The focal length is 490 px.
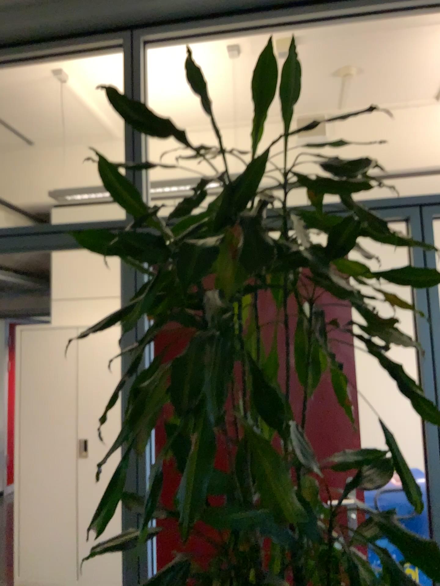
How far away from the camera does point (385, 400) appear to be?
3701 mm

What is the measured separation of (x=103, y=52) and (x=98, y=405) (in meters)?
2.37

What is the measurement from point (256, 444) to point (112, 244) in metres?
0.50

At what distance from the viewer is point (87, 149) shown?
424 cm

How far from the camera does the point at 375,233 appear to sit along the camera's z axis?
101 cm

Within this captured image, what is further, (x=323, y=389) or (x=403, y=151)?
(x=403, y=151)

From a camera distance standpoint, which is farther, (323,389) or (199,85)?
(323,389)

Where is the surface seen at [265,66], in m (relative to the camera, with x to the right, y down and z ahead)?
(0.11, -0.51, 1.13)

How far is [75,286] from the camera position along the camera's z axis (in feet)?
14.0

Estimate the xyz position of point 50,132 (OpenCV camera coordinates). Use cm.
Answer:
(-142, -130, 415)

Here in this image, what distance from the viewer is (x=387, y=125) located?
392 centimetres

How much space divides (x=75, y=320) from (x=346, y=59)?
274cm

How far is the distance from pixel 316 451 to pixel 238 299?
1288 millimetres

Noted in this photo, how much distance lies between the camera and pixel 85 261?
4.41 metres

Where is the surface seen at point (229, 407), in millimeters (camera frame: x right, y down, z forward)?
(22, 258, 1052)

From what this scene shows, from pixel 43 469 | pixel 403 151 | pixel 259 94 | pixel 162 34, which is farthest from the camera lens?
pixel 403 151

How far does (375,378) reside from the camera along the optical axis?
149 inches

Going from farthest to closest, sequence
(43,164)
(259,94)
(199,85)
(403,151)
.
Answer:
(43,164)
(403,151)
(259,94)
(199,85)

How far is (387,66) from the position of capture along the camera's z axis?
11.2ft

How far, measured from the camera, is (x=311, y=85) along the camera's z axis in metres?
3.57

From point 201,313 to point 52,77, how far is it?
306 centimetres

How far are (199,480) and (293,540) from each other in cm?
48
